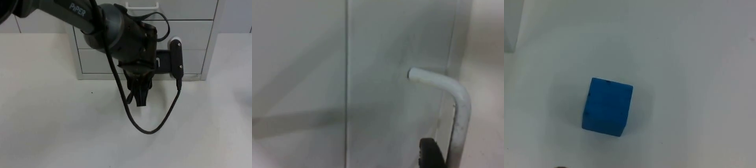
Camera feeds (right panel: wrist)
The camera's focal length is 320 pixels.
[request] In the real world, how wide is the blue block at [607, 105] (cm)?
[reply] Looks like 5.0 centimeters.
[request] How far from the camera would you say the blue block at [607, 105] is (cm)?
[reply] Around 36.9 centimeters.
